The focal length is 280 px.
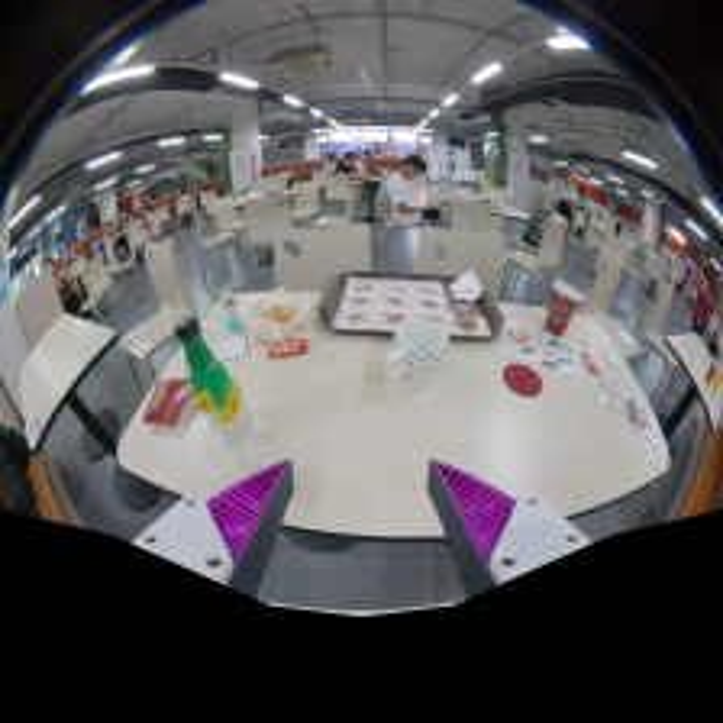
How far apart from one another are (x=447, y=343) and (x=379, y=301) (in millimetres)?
288

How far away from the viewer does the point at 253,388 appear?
48.0cm

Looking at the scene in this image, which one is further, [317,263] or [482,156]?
[482,156]

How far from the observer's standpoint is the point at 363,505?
1.075 ft

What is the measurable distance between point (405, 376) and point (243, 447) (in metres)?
0.29

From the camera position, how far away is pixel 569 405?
43.4 cm

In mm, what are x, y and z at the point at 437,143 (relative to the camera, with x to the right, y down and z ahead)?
(1948, -5688, 5555)

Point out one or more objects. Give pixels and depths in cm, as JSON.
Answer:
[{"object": "dark red round disc", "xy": [524, 379], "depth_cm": 48.9}, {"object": "counter", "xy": [388, 437], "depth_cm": 40.7}, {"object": "red packet", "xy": [169, 401], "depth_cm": 40.5}, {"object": "flat tray", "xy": [408, 305], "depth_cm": 67.2}, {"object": "red cup", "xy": [563, 311], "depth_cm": 54.7}, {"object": "small plate", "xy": [282, 317], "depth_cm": 58.9}]

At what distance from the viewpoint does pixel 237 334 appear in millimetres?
607

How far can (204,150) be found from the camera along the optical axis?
4.84 meters

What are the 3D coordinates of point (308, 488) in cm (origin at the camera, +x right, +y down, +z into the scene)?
(-7.3, 17.2, 34.4)

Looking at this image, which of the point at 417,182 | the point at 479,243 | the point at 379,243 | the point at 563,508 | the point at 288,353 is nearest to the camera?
the point at 563,508

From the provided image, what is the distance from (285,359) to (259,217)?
172.4 centimetres

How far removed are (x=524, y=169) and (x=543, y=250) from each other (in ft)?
17.96

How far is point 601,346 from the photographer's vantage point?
57.0 cm

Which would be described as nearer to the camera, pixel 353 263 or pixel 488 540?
pixel 488 540

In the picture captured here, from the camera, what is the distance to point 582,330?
62.4 cm

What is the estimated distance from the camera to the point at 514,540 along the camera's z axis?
0.216 ft
